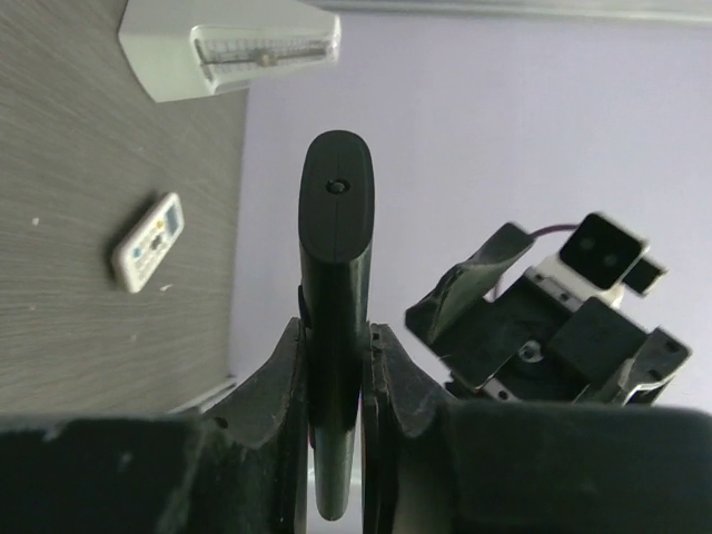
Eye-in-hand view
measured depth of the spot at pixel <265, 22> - 454 millimeters.
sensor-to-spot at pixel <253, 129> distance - 907 millimeters.
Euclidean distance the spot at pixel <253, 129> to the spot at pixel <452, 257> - 444 millimeters.
